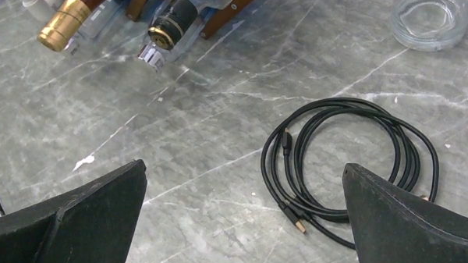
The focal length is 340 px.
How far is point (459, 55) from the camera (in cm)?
41.4
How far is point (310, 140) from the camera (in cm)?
40.3
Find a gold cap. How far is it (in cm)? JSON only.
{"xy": [73, 12], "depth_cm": 38.8}
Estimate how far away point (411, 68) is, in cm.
42.0
